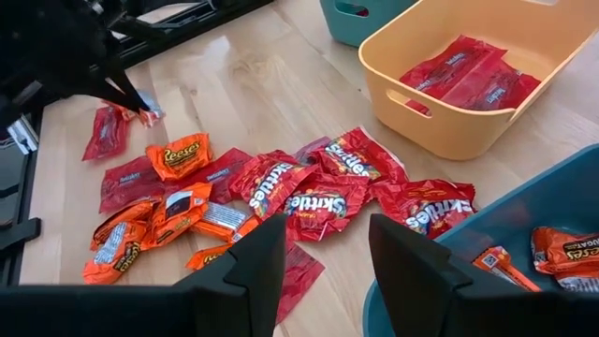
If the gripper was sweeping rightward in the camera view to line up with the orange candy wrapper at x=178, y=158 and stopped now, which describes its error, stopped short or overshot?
overshot
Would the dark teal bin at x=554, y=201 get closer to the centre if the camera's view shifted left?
no
